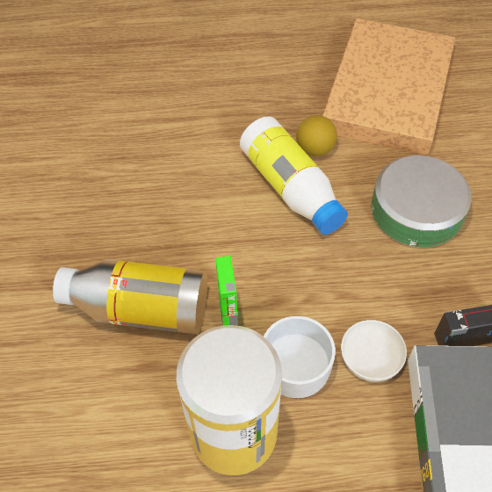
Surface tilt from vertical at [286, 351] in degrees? 90°
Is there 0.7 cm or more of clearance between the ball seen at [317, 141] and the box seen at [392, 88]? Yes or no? no
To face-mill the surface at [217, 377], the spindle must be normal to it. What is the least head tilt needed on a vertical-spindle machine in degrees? 0°
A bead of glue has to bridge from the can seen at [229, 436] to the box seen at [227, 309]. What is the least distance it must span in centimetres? 4.7 cm
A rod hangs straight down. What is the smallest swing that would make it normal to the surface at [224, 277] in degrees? 1°
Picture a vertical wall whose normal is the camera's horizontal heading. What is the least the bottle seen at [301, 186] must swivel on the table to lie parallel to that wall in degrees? 58°
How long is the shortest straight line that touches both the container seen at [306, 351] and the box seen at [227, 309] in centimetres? 2.5 cm
